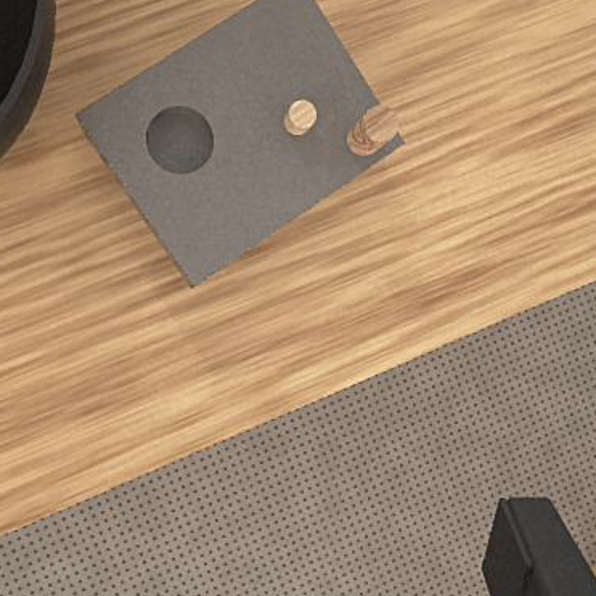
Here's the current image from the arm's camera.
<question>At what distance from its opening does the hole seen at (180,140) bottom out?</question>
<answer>~1.6cm</answer>
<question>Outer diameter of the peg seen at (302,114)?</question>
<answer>~1.7cm</answer>
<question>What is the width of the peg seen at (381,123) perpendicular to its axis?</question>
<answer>~2.2cm</answer>
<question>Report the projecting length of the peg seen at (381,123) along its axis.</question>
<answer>~3.5cm</answer>
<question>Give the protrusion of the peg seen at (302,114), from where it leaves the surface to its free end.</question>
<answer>~1.6cm</answer>
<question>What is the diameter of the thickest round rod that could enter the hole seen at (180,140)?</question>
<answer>~4.2cm</answer>
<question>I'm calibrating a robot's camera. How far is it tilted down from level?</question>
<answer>~78°</answer>
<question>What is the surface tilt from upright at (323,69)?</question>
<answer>~90°</answer>
